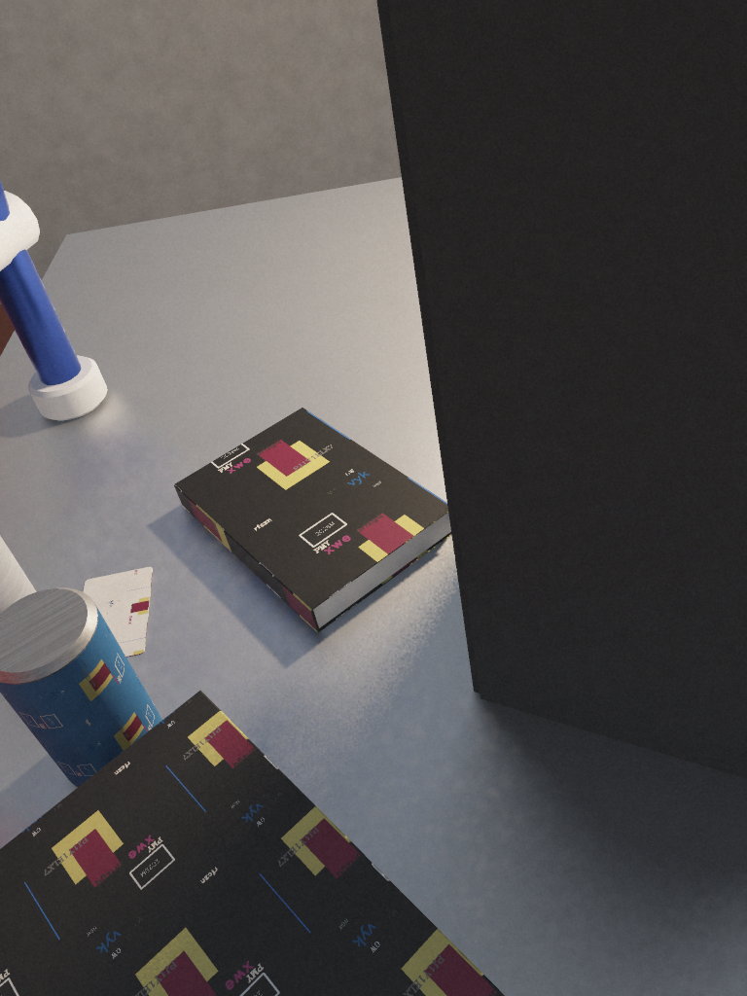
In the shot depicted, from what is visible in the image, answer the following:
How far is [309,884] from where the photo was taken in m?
0.402

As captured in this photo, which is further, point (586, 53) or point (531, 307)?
point (531, 307)

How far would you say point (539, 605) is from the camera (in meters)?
0.442

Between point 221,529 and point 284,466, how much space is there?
0.257 feet

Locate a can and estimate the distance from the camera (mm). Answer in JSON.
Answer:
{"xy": [71, 681], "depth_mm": 455}

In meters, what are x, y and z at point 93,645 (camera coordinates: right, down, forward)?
(-0.152, 0.080, 0.462)

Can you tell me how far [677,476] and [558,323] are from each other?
0.082 meters

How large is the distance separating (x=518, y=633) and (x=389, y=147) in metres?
2.571

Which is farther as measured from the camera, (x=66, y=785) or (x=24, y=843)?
(x=66, y=785)

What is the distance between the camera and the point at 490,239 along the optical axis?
312 mm

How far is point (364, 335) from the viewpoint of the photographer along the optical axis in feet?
2.847

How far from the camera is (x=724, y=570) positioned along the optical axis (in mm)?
371

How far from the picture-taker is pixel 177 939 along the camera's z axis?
1.291 ft

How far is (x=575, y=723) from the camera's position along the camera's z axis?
1.646 ft

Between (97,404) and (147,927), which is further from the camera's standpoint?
(97,404)

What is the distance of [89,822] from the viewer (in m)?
0.445

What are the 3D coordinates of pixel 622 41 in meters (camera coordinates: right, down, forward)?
(0.073, -0.134, 0.249)

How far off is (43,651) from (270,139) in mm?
2499
